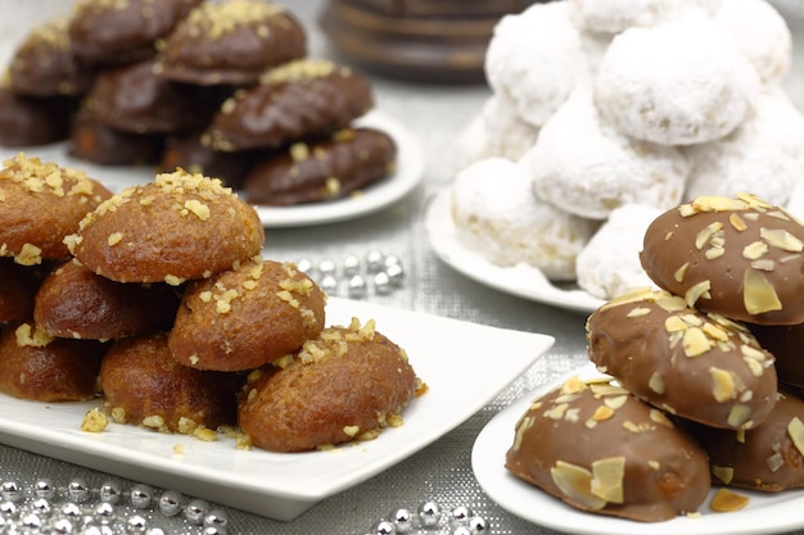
Guess how far the white round plate near (495, 272) is from the lens. Roughly is fine.
0.69 meters.
how far away is the powdered sugar cookie near (676, 82) from the camera in this shot
Roughly is fine.
0.65 meters.
Report the point-to-point distance between the powdered sugar cookie near (676, 82) and the chocolate cookie with almond flakes near (683, 358). Roughly is fine.
0.17 meters.
depth check: the spot at pixel (505, 309) vs the chocolate cookie with almond flakes near (683, 358), which is farther
The spot at pixel (505, 309).
